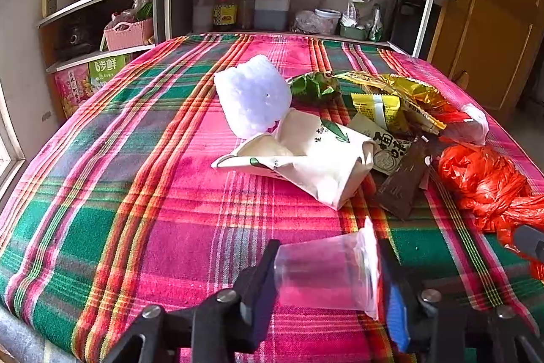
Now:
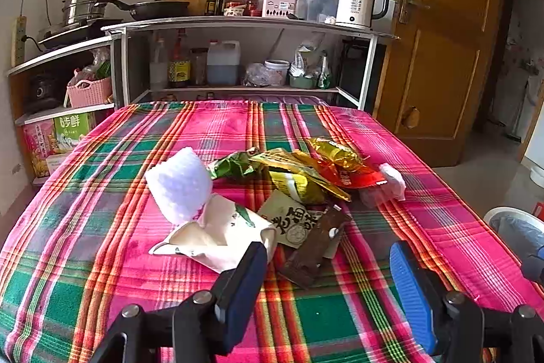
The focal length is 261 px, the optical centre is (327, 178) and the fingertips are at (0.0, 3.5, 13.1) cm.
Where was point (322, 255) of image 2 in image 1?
[418, 184]
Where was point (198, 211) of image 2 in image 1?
[275, 123]
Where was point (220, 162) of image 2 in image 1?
[295, 79]
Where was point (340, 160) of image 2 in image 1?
[421, 95]
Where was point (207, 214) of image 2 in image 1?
[283, 129]
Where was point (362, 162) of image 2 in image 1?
[445, 99]
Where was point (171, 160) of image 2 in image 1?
[246, 65]
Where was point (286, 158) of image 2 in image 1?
[375, 79]
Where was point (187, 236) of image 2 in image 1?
[261, 149]
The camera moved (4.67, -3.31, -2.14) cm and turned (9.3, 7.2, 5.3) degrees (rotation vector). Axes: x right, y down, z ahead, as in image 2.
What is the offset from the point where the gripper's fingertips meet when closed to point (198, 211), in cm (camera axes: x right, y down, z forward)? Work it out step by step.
Same point in image 1: (275, 123)
Lens distortion: too large to triangulate
Depth by eye ≈ 21.3 cm
Right of the camera ≈ -11.6 cm
Down from the camera ≈ 3.0 cm
From the fingertips = (right, down, depth) − fingertips = (-11.6, 3.0, 21.3) − (0.0, 3.5, 13.1) = (-11.6, -0.5, 8.2) cm
Would closing now pinch that exact spot? no
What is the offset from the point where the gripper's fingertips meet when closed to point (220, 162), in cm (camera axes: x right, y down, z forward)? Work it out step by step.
Same point in image 1: (295, 79)
Lens distortion: too large to triangulate
Depth by eye ≈ 26.2 cm
Right of the camera ≈ -11.4 cm
Down from the camera ≈ -1.8 cm
From the fingertips = (right, down, depth) − fingertips = (-11.4, -1.8, 26.2) − (0.0, 3.5, 13.1) = (-11.4, -5.3, 13.1) cm
Would closing now pinch that exact spot? no
